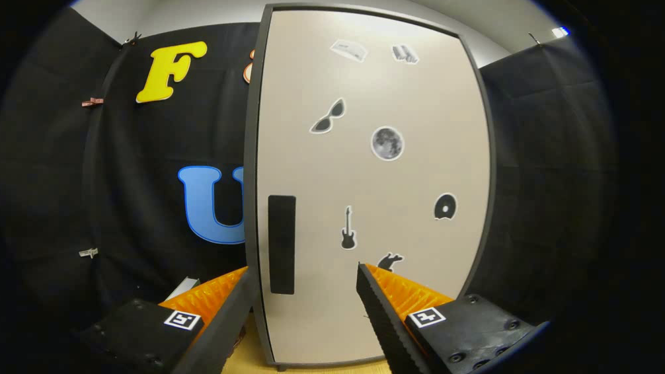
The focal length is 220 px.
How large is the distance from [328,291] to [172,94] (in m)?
0.838

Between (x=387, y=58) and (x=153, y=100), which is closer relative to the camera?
(x=387, y=58)

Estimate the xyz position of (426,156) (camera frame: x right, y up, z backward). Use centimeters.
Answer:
(13.1, 4.7, -27.8)

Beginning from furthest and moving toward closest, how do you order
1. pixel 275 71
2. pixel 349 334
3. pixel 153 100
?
pixel 153 100 > pixel 349 334 > pixel 275 71

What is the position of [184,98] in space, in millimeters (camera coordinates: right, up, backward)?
(-513, 358, -568)

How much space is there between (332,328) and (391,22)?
23.88 inches

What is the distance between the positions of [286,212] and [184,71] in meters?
0.775

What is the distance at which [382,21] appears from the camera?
0.839ft

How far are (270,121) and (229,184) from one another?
0.481 meters

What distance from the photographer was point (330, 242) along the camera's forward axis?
267 mm

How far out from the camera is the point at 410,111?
270 millimetres

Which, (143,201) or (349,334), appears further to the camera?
(143,201)

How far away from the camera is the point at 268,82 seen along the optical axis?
9.40 inches

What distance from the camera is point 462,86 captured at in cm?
28.4

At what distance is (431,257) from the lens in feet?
0.968

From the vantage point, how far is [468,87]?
28.6 centimetres

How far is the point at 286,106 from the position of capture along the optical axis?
24.5 centimetres

